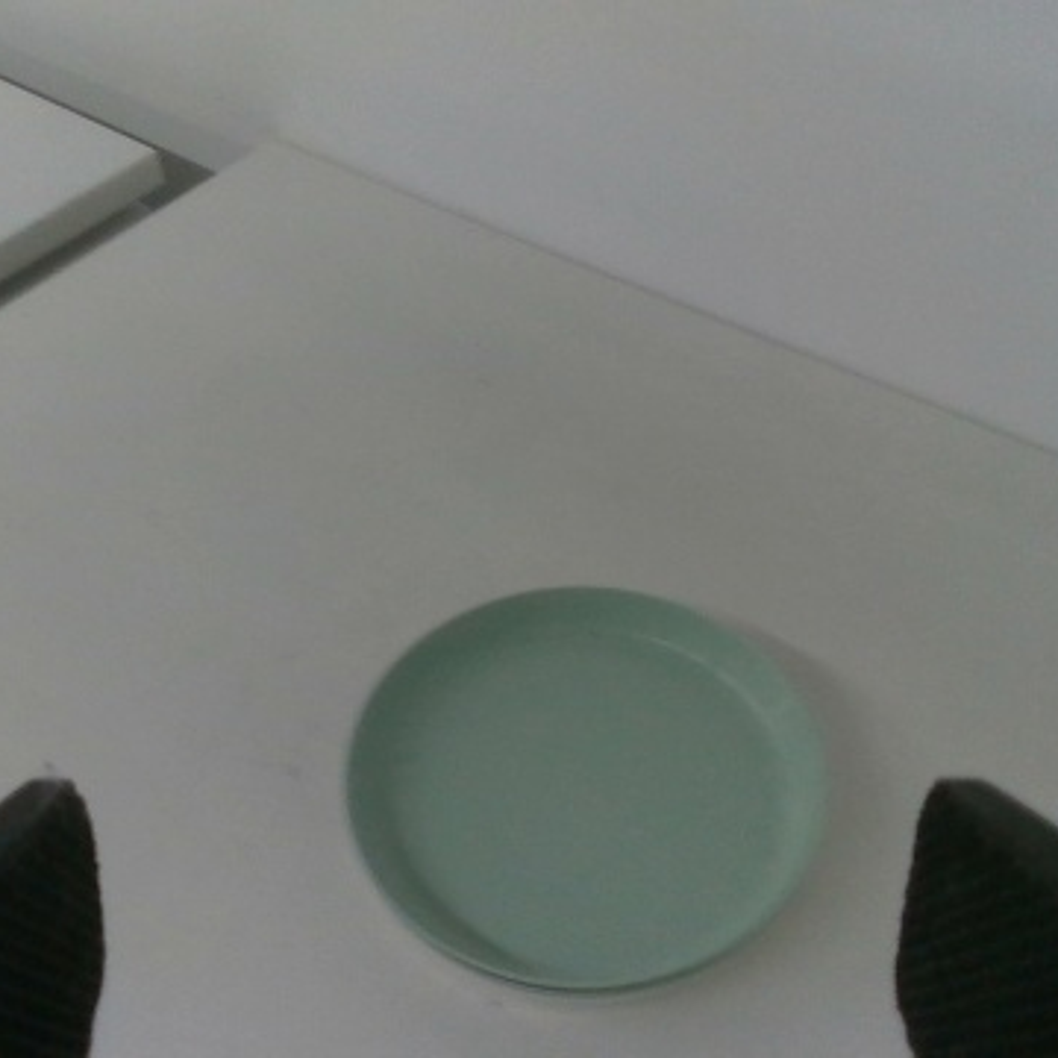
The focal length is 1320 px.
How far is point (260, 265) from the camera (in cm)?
81.8
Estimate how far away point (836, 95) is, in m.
0.604
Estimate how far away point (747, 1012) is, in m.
0.469
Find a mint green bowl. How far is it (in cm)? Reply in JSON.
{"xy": [586, 762], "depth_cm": 54.4}
